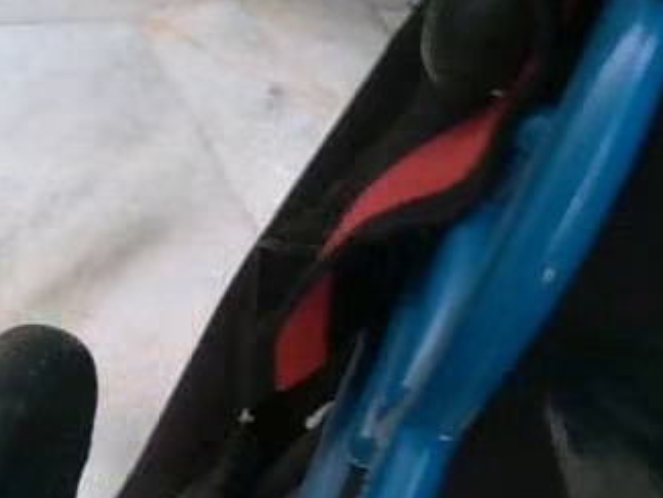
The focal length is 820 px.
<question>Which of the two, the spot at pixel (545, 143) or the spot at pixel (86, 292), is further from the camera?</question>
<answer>The spot at pixel (86, 292)</answer>
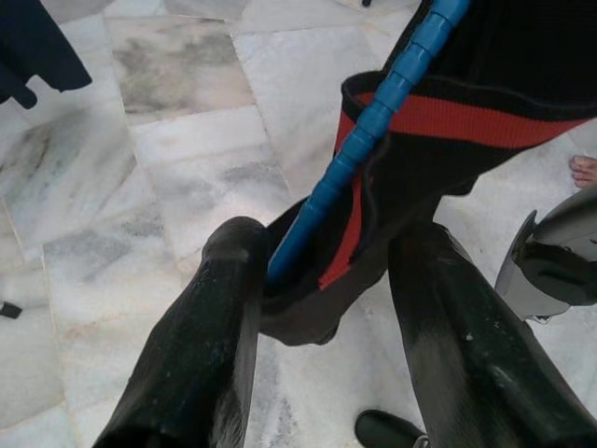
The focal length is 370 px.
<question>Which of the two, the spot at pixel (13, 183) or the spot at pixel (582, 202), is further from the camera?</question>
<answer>The spot at pixel (13, 183)</answer>
